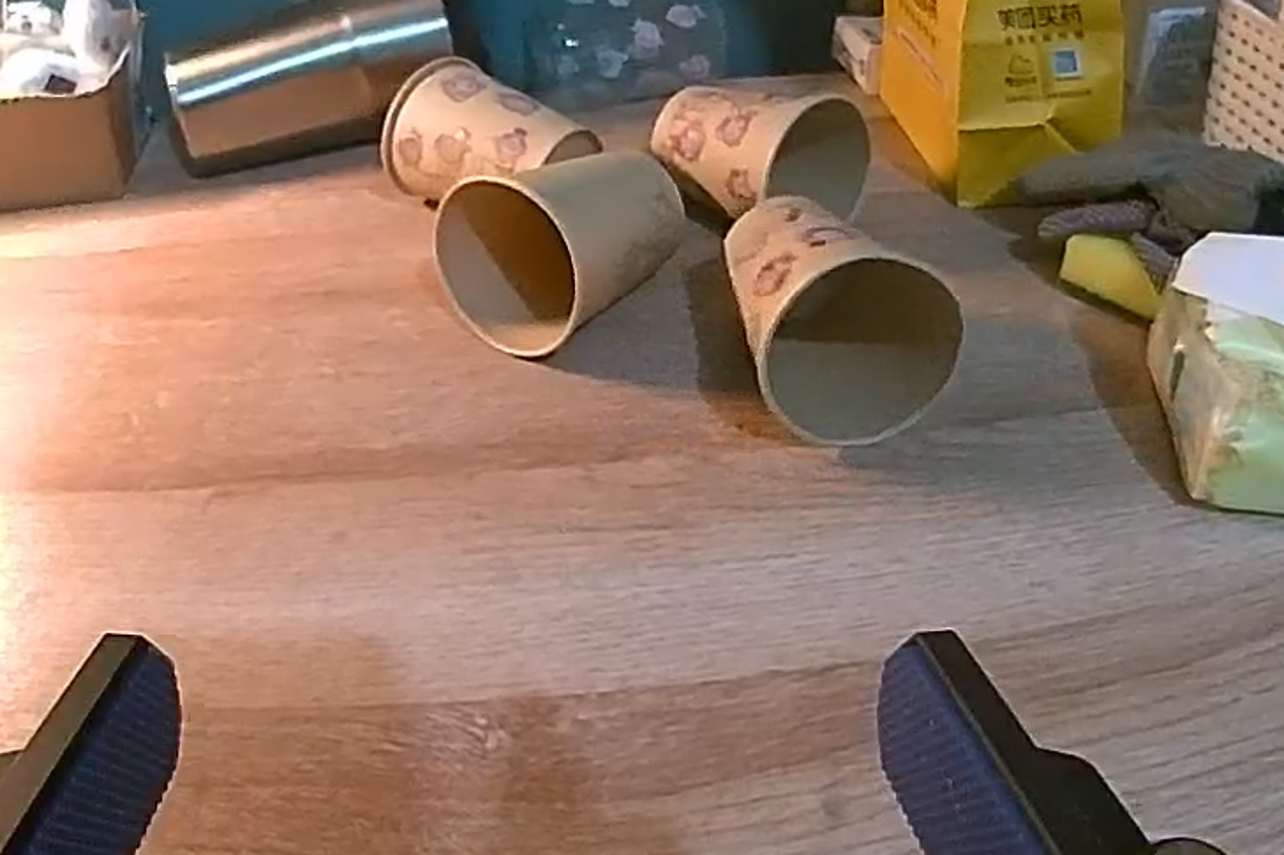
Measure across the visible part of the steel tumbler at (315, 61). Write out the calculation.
Actual size ≈ 8.1 cm
Endpoints: (295, 6), (346, 145)
Size in the image = √((346 − 295)² + (145 − 6)²) = 148 px
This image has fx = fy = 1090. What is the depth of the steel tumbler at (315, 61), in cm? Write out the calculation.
Depth = focal length × actual size ÷ size in the image = 1090 × 8.1 ÷ 148 = 59.7 cm
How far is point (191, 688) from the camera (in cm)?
28.8
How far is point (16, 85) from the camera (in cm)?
53.4
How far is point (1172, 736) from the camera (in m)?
0.25
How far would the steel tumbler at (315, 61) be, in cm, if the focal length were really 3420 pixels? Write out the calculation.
Depth = focal length × actual size ÷ size in the image = 3420 × 8.1 ÷ 148 = 187.2 cm
